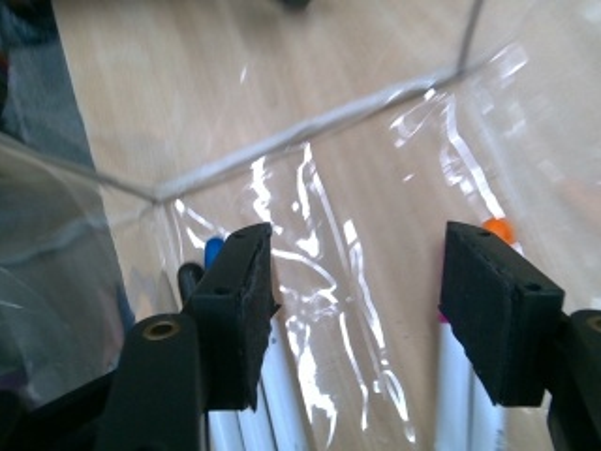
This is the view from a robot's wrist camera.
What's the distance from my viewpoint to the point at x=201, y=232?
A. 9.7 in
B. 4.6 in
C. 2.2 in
A

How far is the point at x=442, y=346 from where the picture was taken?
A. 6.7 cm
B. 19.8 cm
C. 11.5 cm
B

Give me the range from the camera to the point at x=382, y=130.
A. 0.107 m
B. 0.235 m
B

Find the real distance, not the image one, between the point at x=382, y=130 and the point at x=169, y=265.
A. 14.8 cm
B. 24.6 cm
A

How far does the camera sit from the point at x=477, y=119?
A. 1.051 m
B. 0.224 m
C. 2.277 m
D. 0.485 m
B

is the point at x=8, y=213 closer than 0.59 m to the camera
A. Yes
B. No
A

